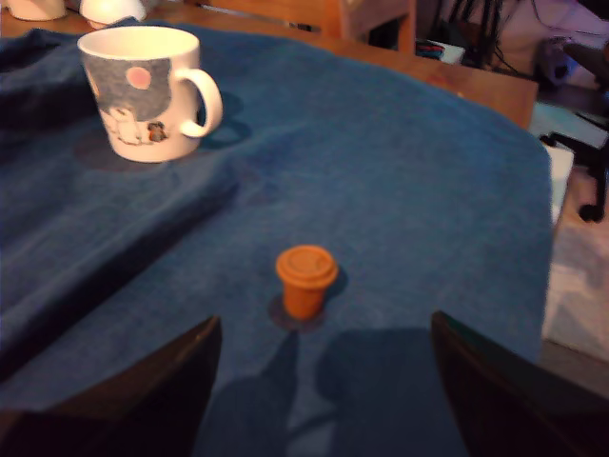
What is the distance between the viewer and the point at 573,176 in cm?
200.4

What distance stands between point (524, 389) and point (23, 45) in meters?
0.515

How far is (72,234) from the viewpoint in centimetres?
25.3

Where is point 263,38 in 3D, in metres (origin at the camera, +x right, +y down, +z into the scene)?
(-0.050, -0.219, 0.487)

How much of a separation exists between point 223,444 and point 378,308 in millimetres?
101

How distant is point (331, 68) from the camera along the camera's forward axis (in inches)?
17.69

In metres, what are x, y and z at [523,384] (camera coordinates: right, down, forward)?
(0.042, 0.029, 0.084)

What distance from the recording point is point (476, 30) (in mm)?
2885

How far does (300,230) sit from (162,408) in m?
0.189

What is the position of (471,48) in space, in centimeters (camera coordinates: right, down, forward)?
(107.0, -120.4, 281.7)

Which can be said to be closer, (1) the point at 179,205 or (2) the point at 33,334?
(2) the point at 33,334

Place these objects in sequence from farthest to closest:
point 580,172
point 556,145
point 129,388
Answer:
1. point 556,145
2. point 580,172
3. point 129,388

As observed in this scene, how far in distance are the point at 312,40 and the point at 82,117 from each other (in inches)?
15.77

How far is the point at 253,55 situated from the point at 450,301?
360 millimetres

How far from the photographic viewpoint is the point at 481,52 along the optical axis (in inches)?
114.85

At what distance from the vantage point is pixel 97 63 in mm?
286

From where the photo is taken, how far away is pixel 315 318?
21.9cm

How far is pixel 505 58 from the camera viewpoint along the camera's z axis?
3.154 metres

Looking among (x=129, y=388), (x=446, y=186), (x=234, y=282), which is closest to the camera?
(x=129, y=388)

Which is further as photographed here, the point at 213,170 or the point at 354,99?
the point at 354,99

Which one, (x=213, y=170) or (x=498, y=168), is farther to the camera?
(x=498, y=168)

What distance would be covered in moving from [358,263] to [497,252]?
8.6 cm

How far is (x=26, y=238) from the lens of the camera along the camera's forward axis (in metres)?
0.248
